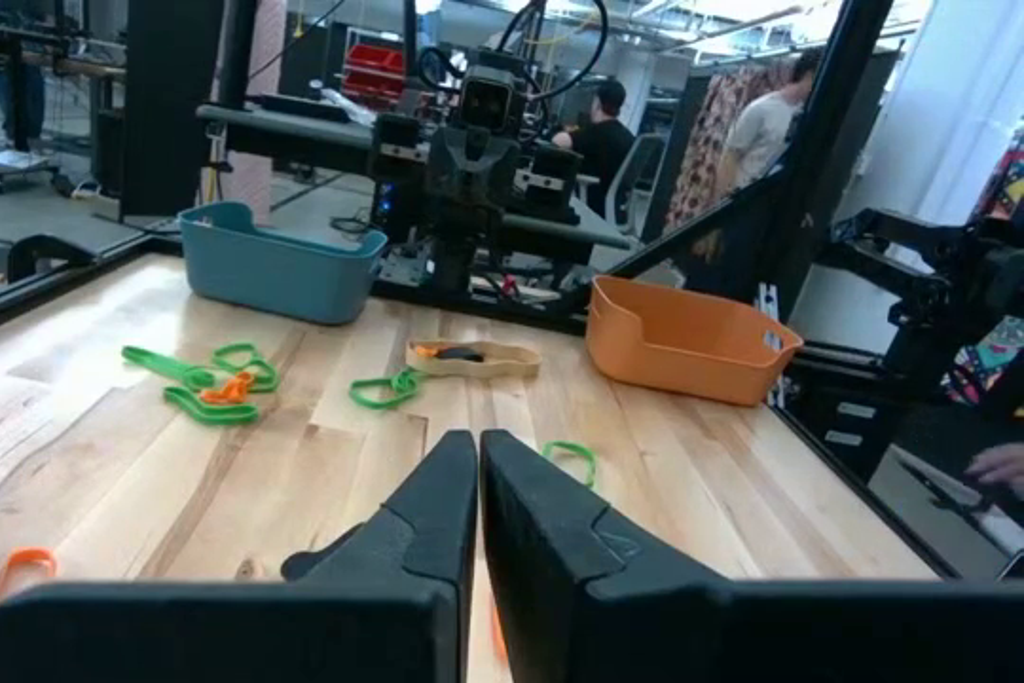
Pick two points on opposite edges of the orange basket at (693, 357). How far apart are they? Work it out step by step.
Real size ~ 19.5 cm
Edges: (589, 323), (786, 362)
Size in pixels = sqrt((786 - 589)**2 + (362 - 323)**2) = 201 px
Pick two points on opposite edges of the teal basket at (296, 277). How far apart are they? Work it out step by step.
Real size ~ 18.9 cm
Edges: (184, 243), (372, 282)
Size in pixels = sqrt((372 - 184)**2 + (282 - 243)**2) = 192 px
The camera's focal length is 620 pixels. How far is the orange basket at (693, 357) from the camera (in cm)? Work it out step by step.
Depth = focal length * real size / size in pixels = 620 * 19.5 / 201 = 60.1 cm
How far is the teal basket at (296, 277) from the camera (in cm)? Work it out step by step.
Depth = focal length * real size / size in pixels = 620 * 18.9 / 192 = 61.0 cm
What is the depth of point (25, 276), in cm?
60.8
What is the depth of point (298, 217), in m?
4.284
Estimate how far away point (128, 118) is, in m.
3.468
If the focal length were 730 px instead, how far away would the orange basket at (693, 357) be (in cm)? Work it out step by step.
Depth = focal length * real size / size in pixels = 730 * 19.5 / 201 = 70.8 cm
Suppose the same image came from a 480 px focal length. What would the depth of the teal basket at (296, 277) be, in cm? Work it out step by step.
Depth = focal length * real size / size in pixels = 480 * 18.9 / 192 = 47.2 cm
